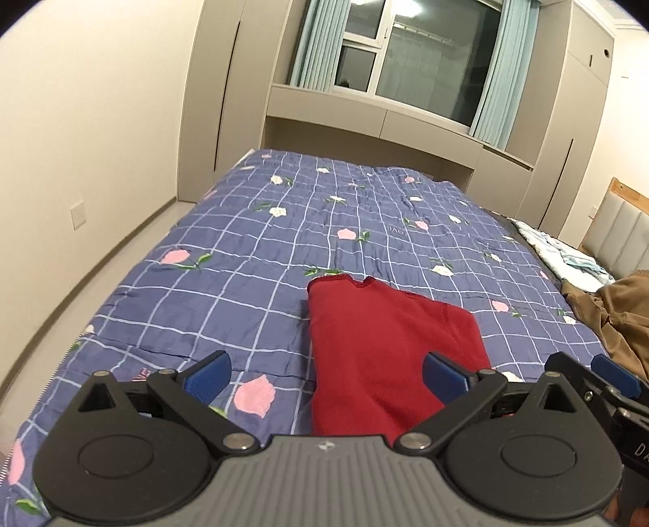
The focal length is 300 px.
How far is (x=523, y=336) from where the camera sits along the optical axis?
448mm

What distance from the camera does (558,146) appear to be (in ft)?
4.95

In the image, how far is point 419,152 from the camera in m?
1.74

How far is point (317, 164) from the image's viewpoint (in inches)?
43.67

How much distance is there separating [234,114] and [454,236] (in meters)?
1.45

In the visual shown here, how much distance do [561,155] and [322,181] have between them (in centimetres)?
188.6

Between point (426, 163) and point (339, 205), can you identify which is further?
point (426, 163)

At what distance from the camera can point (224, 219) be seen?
572 mm

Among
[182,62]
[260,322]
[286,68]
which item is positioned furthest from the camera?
[286,68]

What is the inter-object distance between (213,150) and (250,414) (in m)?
1.77

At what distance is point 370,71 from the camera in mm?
1888

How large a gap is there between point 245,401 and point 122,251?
1.34 m

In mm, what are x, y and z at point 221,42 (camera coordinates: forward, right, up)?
(1252, -616, 1382)

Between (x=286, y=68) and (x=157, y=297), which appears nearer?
(x=157, y=297)

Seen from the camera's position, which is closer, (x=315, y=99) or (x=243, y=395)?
(x=243, y=395)

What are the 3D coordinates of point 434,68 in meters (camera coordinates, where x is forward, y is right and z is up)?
(1.910, 0.877, 1.751)

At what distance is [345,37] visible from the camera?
1.69m

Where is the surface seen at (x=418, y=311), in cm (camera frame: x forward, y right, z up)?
(38.4, 12.0, -4.0)

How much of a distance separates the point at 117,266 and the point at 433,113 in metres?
2.46

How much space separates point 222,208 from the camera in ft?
2.03

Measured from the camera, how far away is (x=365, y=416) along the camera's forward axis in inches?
9.40

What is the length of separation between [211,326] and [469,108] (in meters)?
2.68

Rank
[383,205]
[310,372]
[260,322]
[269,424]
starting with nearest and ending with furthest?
[269,424], [310,372], [260,322], [383,205]
